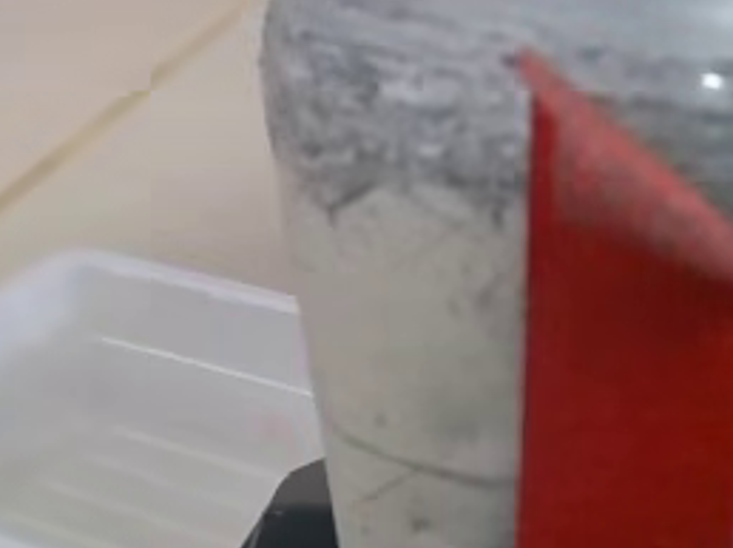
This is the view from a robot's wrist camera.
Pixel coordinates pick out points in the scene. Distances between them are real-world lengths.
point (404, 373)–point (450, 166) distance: 1 cm
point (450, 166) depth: 6 cm
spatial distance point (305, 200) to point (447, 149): 1 cm
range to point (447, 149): 6 cm
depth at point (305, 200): 6 cm
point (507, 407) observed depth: 5 cm
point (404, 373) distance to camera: 6 cm
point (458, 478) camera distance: 6 cm
